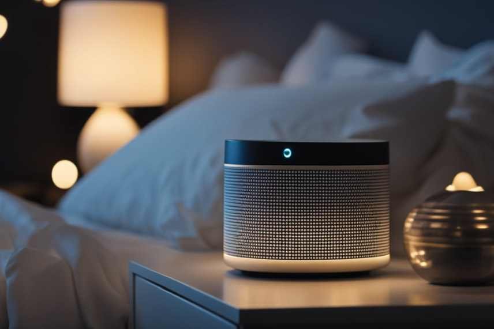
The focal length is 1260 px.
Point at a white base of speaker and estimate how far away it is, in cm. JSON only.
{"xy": [306, 264], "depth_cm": 132.1}
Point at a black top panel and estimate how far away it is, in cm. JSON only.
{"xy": [306, 152], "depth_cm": 132.3}
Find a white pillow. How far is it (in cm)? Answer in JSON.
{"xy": [201, 128], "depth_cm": 186.7}
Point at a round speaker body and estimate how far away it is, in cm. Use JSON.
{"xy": [306, 205], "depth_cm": 132.1}
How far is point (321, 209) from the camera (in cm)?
132.1
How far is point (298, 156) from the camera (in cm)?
132.3
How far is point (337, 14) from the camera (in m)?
2.79
